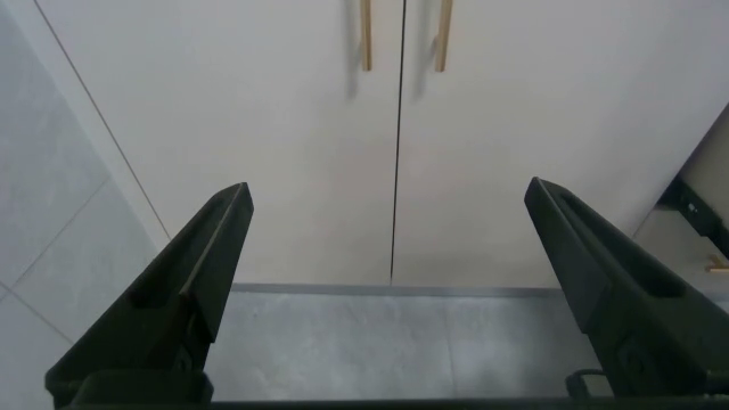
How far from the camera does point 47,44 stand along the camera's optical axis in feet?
1.353

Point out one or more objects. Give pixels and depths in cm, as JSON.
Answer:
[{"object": "double cabinet doors", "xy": [399, 115], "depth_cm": 47.0}]

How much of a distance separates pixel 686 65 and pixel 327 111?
1.336ft

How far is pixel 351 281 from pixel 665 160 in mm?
517

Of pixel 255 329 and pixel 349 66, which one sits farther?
pixel 255 329

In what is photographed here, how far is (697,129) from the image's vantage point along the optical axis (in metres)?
0.474

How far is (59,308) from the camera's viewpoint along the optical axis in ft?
1.548

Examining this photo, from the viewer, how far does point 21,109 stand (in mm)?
420

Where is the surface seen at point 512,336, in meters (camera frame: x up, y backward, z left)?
(-0.260, -0.753, -0.300)

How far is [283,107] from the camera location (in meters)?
0.459

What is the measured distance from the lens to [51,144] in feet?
1.494

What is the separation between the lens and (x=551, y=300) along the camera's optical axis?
31.92 inches

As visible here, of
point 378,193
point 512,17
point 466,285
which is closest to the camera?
point 512,17

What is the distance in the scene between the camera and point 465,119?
466mm

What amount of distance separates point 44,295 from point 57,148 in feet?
0.587

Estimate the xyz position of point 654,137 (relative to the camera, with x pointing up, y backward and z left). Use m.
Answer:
(0.090, -0.483, -0.376)

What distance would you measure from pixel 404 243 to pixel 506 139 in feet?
0.772

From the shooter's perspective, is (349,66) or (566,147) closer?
(349,66)
